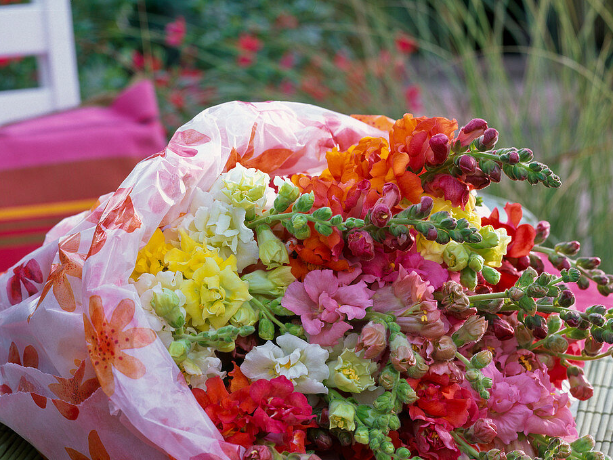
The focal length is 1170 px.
**Question:** Any idea how wide the pink snapdragon at (527, 405) is (metres)?
**Answer:** 0.047

**Question:** please estimate depth for the yellow flower cluster at (206, 283)
[metres]
**Answer:** 0.618

**Question:** How long is the snapdragon flower at (290, 363) in actual size (metres)?
**Answer:** 0.045

**Question:** What's the distance to the pink snapdragon at (527, 405) from the camera position (metres)?
**Answer:** 0.660

